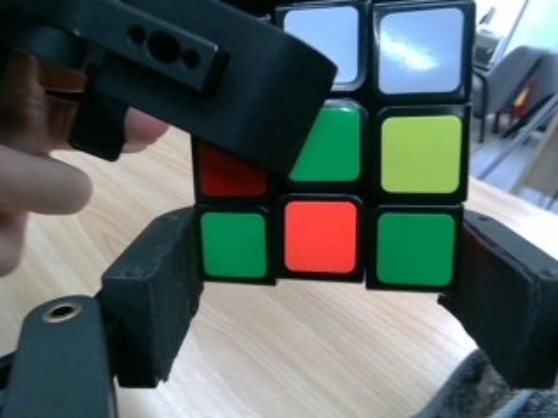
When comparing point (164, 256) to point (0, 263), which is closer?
point (164, 256)

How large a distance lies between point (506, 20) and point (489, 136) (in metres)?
1.390

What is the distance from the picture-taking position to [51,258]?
261 mm

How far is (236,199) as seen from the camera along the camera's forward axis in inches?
3.25

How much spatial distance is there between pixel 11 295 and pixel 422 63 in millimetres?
259

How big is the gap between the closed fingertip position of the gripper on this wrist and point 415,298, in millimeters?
214

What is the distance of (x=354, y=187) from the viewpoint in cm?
7.9

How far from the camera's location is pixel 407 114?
2.94 inches

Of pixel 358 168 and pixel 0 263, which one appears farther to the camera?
pixel 0 263

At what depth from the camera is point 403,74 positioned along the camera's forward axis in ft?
0.243

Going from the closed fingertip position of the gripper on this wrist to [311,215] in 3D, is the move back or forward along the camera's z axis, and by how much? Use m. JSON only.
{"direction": "back", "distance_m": 0.033}

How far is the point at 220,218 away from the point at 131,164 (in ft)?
1.109

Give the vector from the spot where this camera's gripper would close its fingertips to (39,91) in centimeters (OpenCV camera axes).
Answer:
(-9.4, -4.9, 1.9)

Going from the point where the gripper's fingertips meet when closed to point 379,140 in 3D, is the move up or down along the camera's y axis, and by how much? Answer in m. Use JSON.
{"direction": "up", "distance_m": 0.023}

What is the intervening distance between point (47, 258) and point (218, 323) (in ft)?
0.418

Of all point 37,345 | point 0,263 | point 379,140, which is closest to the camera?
point 37,345

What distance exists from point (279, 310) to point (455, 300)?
0.184 metres

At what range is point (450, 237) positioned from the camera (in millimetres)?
78

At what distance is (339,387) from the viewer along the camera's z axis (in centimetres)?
21.5

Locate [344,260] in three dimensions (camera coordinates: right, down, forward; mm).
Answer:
(14, 11, 80)

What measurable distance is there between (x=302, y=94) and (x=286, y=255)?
3.3 centimetres

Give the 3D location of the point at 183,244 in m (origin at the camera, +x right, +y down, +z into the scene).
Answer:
(-0.020, 0.007, 0.078)

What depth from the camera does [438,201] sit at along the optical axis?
7.7 centimetres

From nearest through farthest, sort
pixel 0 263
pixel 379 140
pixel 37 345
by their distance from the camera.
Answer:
pixel 37 345 < pixel 379 140 < pixel 0 263

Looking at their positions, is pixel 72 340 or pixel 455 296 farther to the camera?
pixel 455 296

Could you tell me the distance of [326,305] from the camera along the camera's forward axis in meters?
0.270

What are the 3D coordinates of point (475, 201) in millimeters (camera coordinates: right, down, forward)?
(247, -10, 469)
